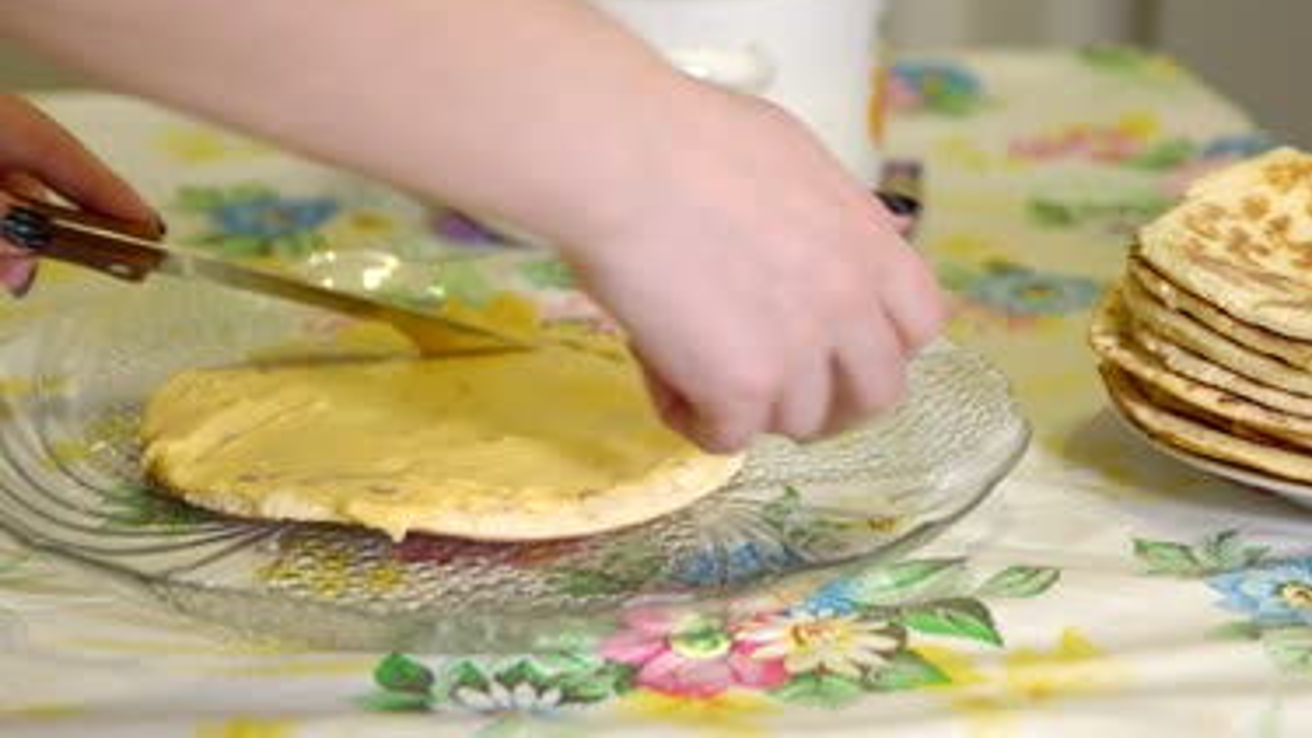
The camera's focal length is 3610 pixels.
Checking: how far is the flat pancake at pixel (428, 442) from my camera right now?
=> I'd estimate 121.9 centimetres.
